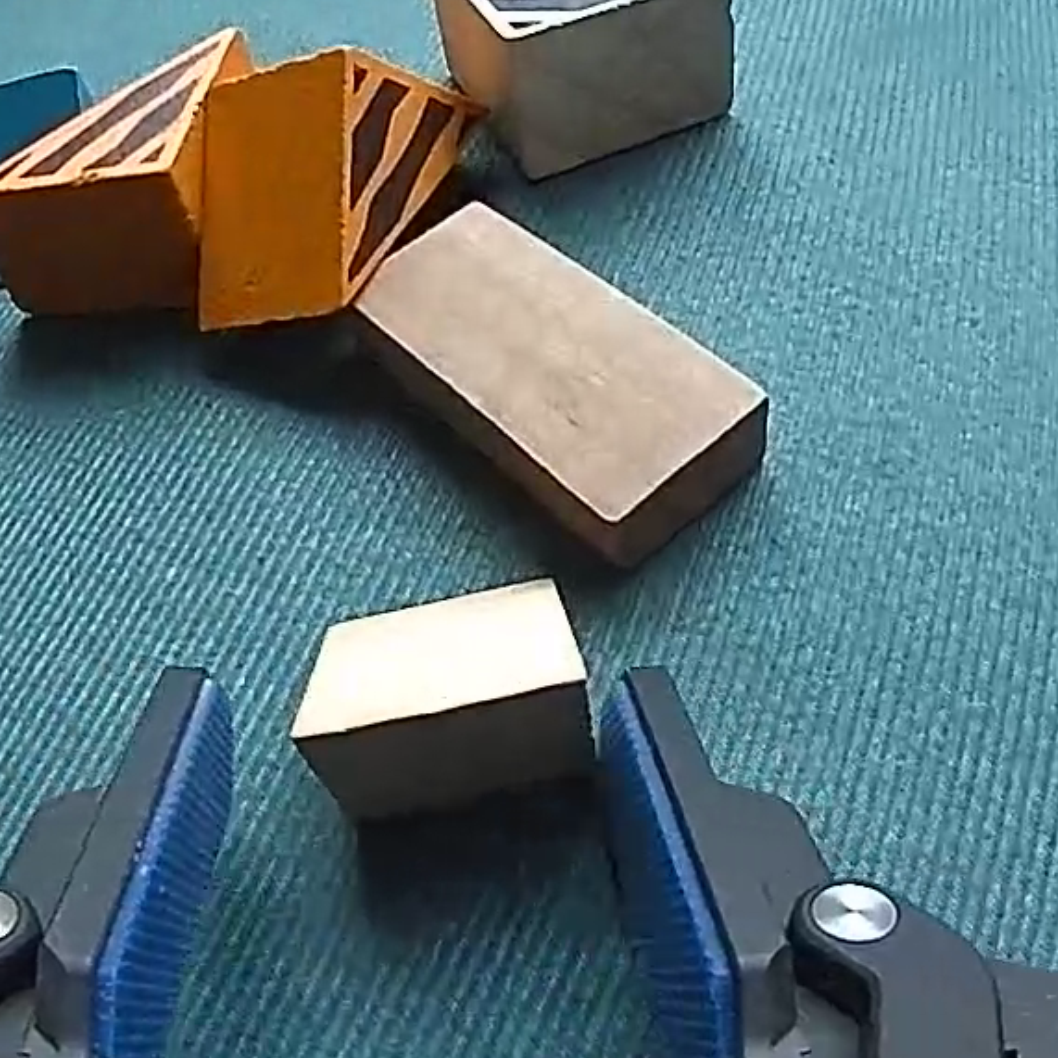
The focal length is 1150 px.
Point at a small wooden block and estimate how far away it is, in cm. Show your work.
Position in the image: (447, 699)
Edge pixels: (292, 741), (586, 672)
Apparent size = sqrt((586 - 292)^2 + (741 - 672)^2) = 302 px
Real size: about 3.0 cm
Depth = focal length * real size / apparent size = 1150 * 3.0 / 302 = 11.4 cm
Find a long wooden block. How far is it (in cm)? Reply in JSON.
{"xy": [564, 377], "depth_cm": 14.9}
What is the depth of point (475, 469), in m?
0.159
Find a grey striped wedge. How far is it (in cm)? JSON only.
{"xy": [582, 45], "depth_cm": 17.9}
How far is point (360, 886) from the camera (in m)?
0.124
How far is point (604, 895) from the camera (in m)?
0.118
